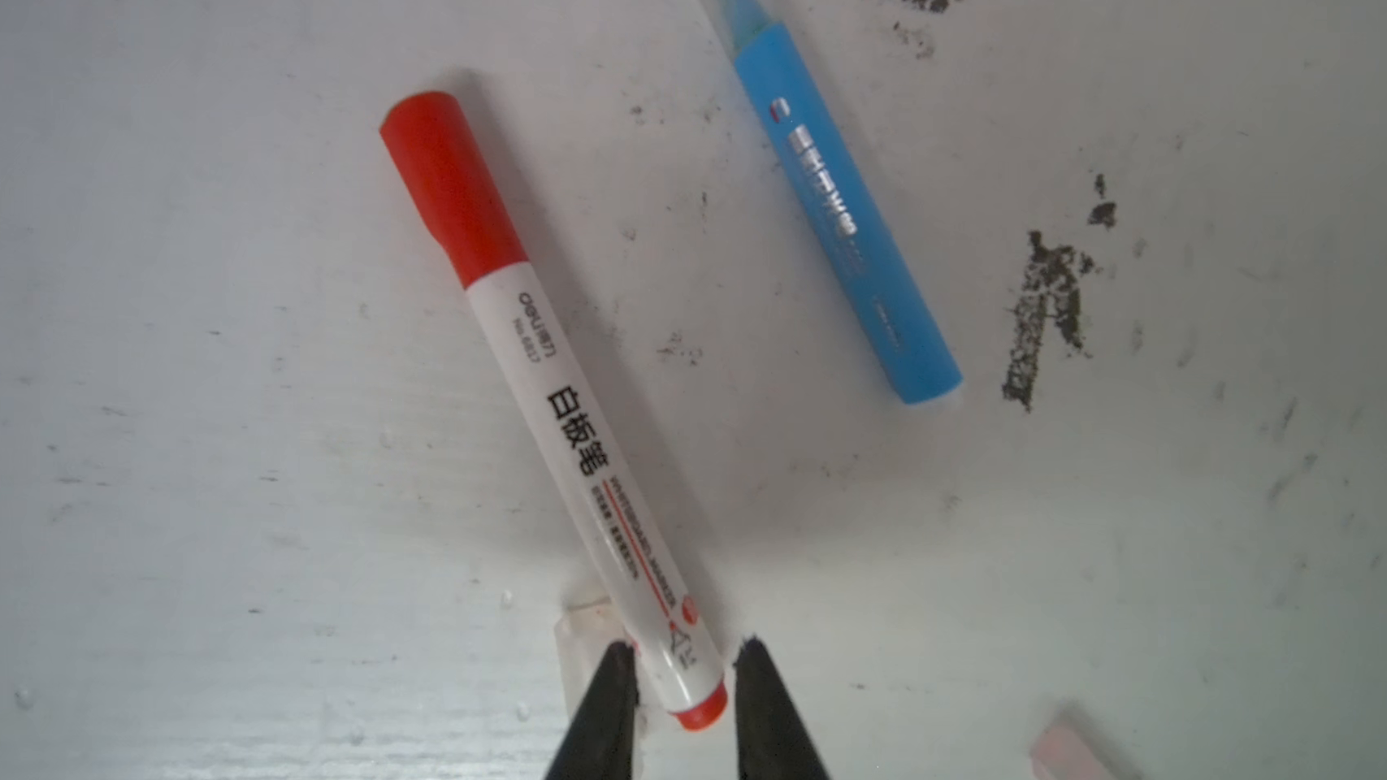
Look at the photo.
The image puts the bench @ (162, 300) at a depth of 11.7 cm.
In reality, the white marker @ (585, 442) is 1.5 cm wide.
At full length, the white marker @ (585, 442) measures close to 14.6 cm.
